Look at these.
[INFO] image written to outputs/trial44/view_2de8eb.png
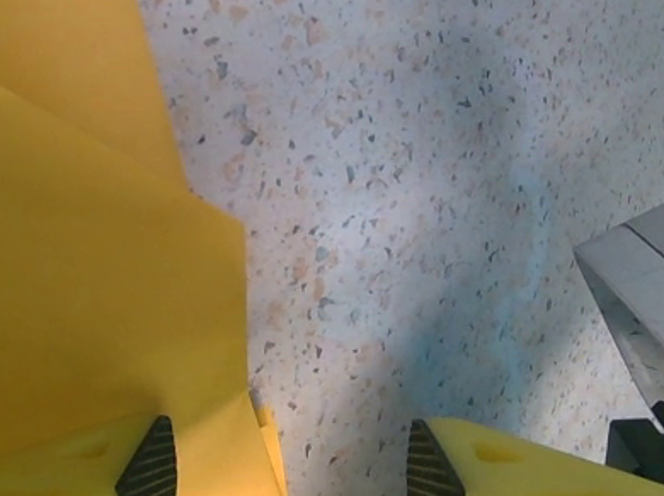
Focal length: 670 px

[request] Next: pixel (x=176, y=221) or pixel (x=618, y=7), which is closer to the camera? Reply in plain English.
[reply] I'd say pixel (x=176, y=221).
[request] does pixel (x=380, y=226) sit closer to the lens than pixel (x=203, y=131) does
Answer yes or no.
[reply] No.
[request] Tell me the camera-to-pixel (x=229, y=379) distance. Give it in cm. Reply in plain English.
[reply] It's roughly 10.5 cm from the lens.
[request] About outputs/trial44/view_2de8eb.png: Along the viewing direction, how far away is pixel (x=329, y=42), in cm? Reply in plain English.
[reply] Pixel (x=329, y=42) sits about 11.4 cm away.
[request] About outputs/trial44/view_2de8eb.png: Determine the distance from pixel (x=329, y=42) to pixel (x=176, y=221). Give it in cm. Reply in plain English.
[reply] I'd say 4.4 cm.
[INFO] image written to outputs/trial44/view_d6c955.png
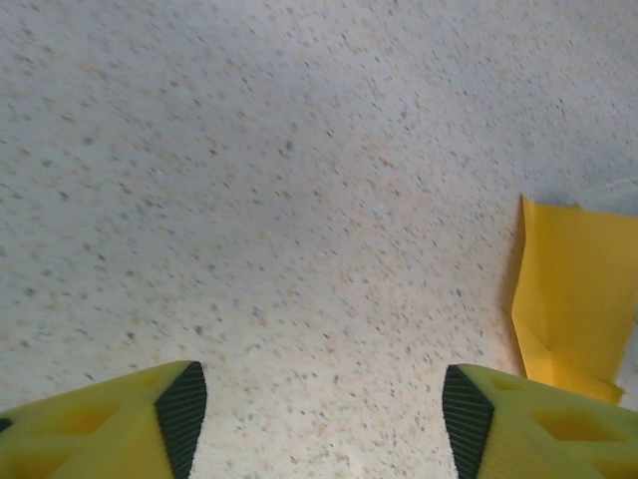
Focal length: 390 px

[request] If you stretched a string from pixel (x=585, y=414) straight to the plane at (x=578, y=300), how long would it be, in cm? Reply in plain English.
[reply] Approximately 21.8 cm.
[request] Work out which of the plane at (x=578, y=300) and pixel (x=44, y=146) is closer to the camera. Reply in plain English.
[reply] pixel (x=44, y=146)
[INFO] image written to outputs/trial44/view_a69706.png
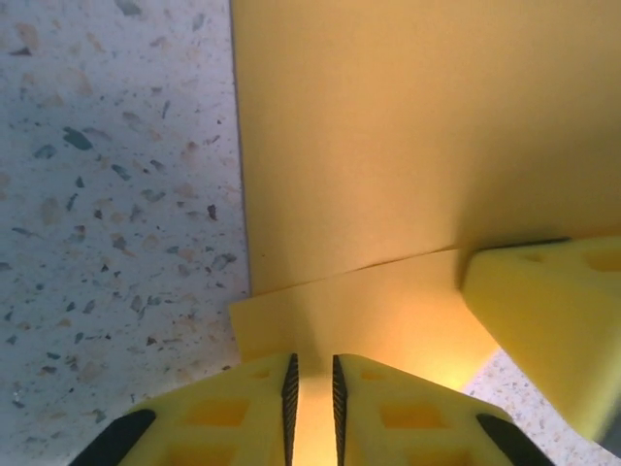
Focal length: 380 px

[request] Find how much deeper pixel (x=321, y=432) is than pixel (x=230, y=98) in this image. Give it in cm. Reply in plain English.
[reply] Just about 3.2 cm.
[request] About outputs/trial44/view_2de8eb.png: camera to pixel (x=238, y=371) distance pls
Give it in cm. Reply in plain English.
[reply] Around 10.7 cm.
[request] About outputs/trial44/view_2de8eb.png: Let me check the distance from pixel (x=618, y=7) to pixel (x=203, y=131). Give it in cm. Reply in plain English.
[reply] ~17.1 cm
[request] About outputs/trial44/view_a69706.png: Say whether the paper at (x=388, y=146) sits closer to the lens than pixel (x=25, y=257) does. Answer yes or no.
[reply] No.
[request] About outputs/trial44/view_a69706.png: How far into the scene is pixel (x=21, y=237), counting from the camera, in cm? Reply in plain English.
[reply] Roughly 7.1 cm from the viewpoint.
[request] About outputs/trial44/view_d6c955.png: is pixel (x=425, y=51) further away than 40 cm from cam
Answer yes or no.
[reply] No.
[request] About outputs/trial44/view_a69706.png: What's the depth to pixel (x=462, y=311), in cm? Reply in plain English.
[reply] Close to 12.0 cm.
